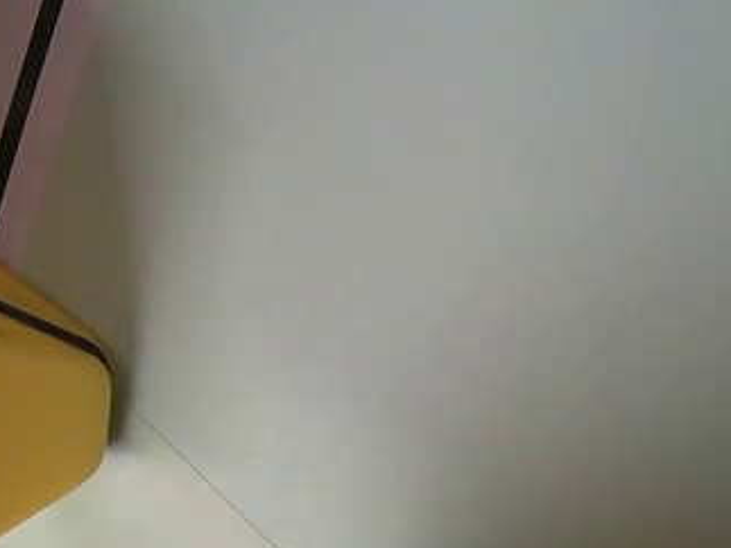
Operator: Please compute the straight-line distance between the surface at [254, 211] and the surface at [127, 261]. Round it.
Robot: 0.02 m
Operator: closest to cam between the surface at [700, 261] and the surface at [254, 211]?
Robot: the surface at [700, 261]
Operator: Determine whether the surface at [460, 381] or the surface at [127, 261] is closer to the camera.
Robot: the surface at [460, 381]
Operator: the depth at the surface at [268, 195]? Round it.
Robot: 0.10 m
Operator: Depth reading at the surface at [517, 272]? Round it.
Robot: 0.09 m
Operator: How far away does the surface at [250, 381] sit from the point where this was shot? Round it.
Robot: 0.10 m
Operator: Could you work out the distance between the surface at [460, 381] and the surface at [268, 195]? Round it.
Robot: 0.03 m
